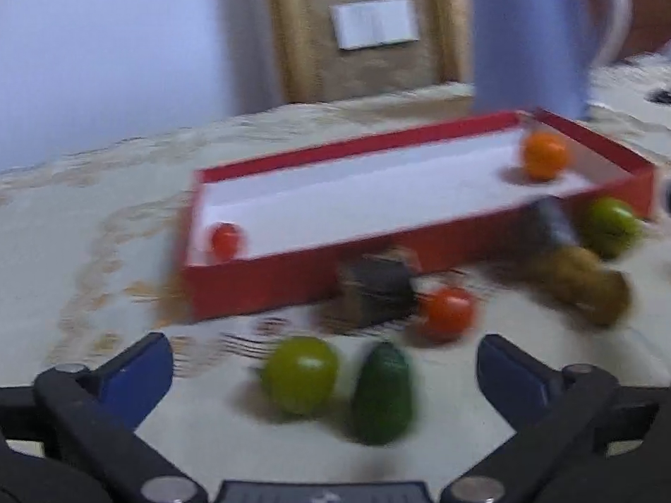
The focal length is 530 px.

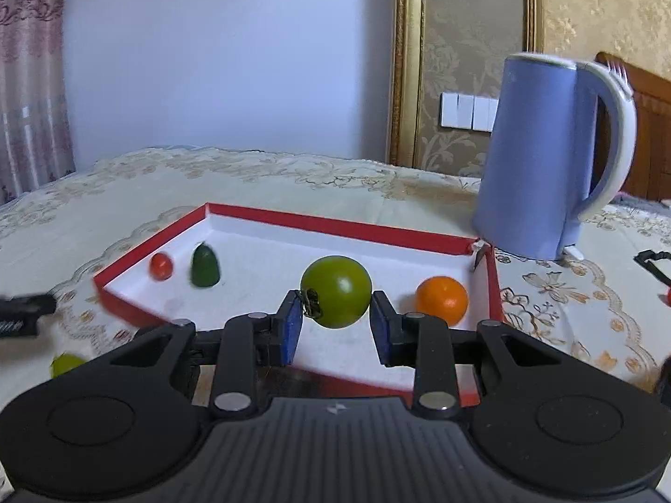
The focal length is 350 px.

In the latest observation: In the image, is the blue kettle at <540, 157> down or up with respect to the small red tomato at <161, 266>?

up

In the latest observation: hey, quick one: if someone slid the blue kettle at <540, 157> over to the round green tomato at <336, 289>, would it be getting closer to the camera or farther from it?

closer

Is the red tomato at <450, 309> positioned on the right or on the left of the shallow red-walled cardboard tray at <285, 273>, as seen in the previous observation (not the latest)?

right

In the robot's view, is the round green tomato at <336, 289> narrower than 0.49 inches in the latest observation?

no

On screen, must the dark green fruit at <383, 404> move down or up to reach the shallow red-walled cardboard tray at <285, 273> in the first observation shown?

up

